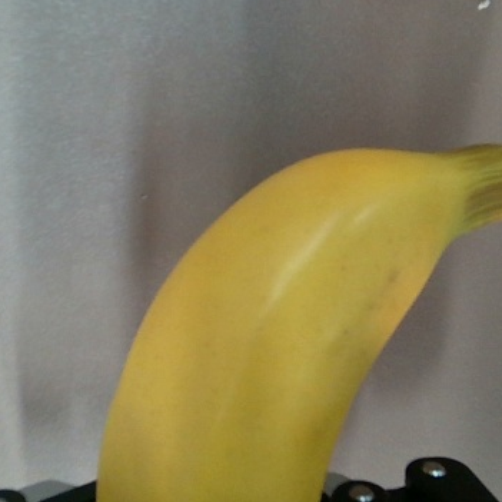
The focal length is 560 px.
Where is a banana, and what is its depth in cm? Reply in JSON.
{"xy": [265, 331], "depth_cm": 9.4}
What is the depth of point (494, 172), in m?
0.130
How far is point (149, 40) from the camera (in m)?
0.148
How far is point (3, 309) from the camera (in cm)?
15.9
